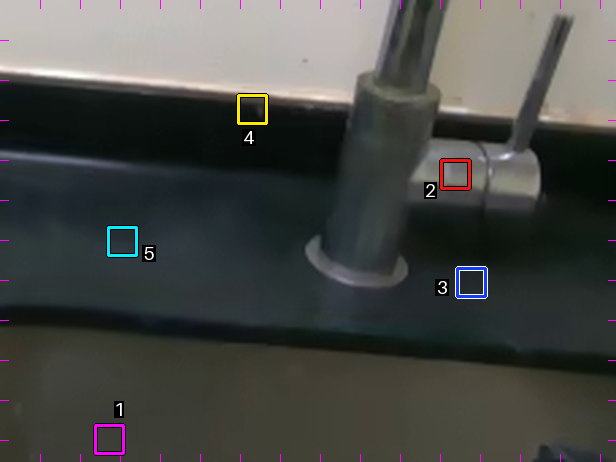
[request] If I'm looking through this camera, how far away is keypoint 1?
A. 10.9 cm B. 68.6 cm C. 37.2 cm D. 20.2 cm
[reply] C.
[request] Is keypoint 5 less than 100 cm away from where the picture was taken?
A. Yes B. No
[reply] A.
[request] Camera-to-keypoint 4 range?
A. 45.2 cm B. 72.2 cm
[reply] A.
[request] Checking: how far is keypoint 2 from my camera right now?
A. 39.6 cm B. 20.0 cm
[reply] A.
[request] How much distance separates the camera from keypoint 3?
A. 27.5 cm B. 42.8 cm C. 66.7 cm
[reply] B.
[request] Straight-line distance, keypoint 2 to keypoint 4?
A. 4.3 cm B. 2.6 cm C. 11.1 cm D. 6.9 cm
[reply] C.
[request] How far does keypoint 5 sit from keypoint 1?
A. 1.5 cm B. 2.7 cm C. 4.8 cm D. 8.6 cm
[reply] D.
